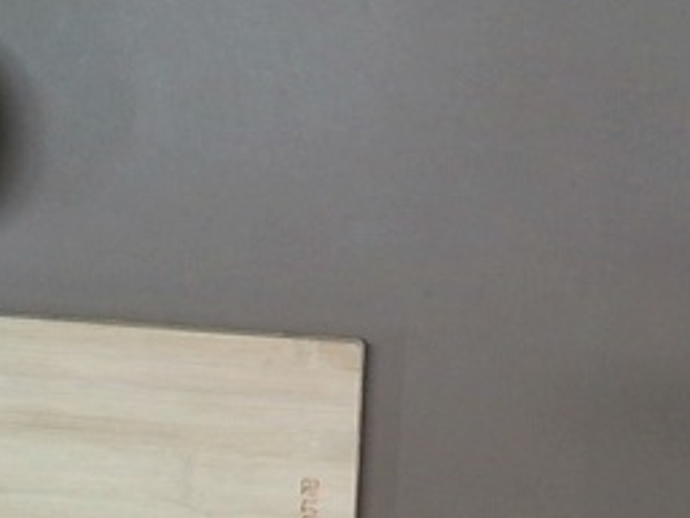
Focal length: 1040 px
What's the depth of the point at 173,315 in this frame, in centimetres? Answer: 63.7 centimetres
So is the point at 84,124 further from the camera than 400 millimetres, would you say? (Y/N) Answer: Y
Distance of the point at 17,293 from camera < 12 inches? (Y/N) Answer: N
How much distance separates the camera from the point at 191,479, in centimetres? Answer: 63.6 centimetres
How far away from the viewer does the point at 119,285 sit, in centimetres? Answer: 64.0 centimetres
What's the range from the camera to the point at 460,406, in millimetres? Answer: 617 millimetres
